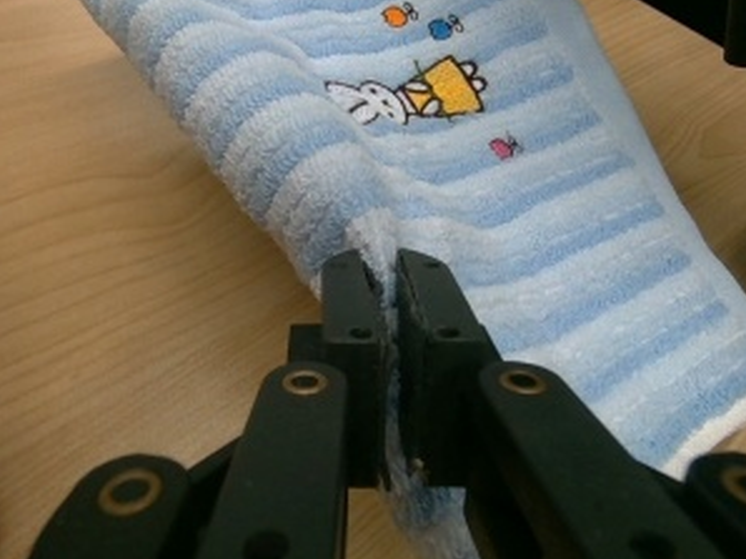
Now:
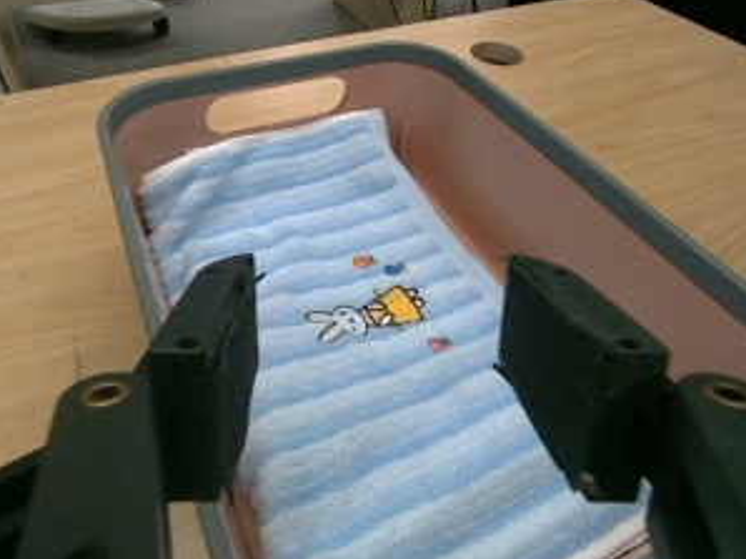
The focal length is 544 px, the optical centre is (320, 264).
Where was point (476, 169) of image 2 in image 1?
out of view
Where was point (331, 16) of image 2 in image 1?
out of view
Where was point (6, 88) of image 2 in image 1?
out of view
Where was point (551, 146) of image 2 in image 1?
out of view
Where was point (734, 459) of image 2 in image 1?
on the gripper
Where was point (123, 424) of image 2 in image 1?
on the gripper
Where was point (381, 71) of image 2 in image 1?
out of view
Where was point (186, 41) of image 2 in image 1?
out of view
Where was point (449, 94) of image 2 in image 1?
out of view
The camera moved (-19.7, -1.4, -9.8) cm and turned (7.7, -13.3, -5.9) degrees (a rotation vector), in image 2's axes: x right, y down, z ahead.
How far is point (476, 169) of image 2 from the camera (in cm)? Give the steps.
Same point in image 1: out of view, so can't triangulate
Depth by eye ≈ 29.7 cm
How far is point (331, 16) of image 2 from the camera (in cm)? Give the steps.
Same point in image 1: out of view, so can't triangulate
Depth by eye ≈ 191.3 cm
